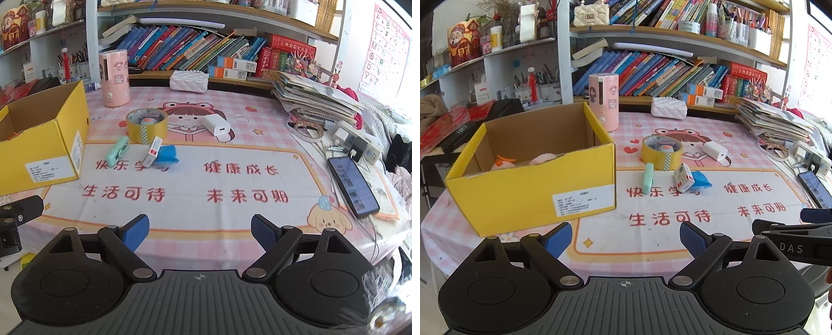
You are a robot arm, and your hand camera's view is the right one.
[INFO] depth order the white label located at <582, 203> vs the tape roll located at <662, 152> - farther: tape roll
[INFO] physical length of the white label located at <582, 203> (centimetres): 8.9
